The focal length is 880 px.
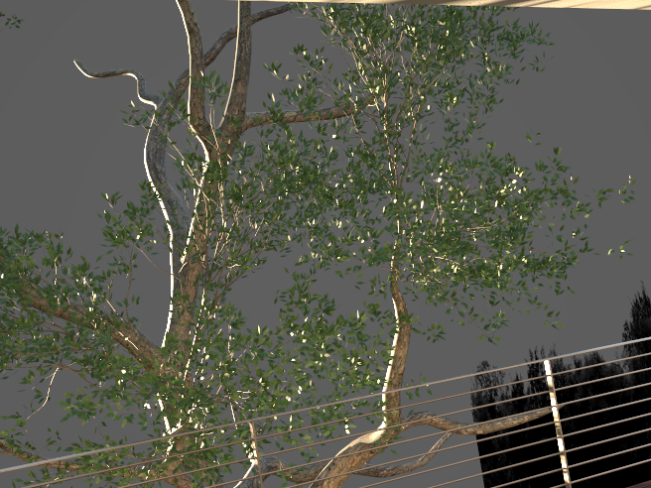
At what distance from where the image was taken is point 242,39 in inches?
456

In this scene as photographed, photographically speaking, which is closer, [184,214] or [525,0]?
[525,0]

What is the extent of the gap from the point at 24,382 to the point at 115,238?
150cm

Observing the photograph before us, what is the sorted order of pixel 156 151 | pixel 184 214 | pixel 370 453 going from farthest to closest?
pixel 156 151 → pixel 184 214 → pixel 370 453

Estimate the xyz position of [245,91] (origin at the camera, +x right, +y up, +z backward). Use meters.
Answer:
(-1.04, 2.00, -11.69)

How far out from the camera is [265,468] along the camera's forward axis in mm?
13073

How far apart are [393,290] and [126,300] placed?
282cm

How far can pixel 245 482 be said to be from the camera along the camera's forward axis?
12500 mm

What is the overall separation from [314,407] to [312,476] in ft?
32.4

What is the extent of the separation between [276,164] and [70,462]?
4.11m

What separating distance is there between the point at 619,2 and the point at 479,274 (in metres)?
3.05

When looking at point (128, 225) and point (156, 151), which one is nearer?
point (128, 225)

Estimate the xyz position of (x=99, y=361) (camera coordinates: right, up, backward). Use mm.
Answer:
(-1893, -993, -7612)

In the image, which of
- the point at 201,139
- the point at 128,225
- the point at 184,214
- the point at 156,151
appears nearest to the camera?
the point at 128,225

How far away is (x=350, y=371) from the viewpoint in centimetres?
735

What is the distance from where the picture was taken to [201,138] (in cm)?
1167

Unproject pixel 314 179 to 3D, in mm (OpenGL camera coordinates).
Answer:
(-95, 578, -7841)

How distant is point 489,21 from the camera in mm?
8729

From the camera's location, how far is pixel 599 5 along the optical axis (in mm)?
4645

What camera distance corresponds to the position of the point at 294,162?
25.0ft

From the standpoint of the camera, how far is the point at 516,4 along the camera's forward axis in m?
4.48

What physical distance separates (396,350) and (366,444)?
1617 mm
